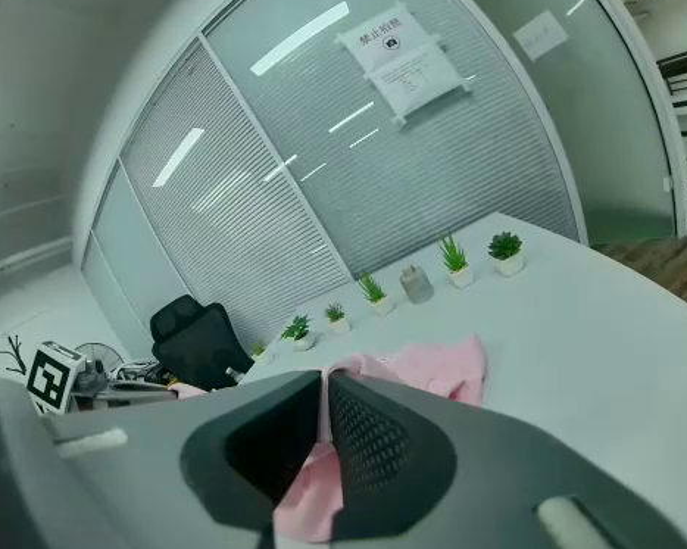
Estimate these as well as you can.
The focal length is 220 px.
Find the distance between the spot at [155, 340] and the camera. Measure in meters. 1.014
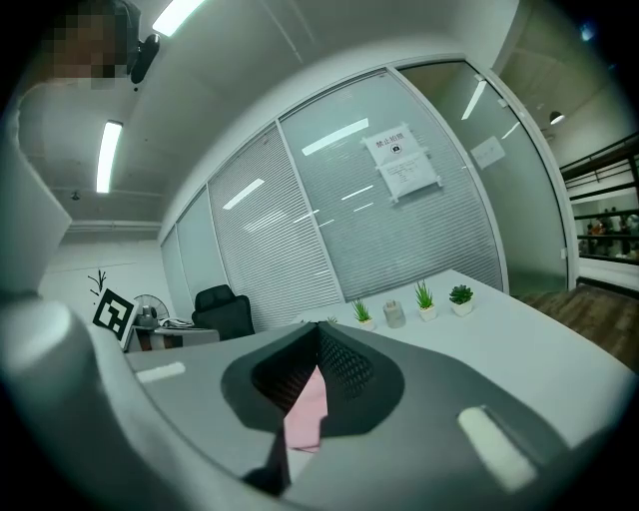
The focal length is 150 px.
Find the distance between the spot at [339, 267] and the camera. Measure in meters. 1.001
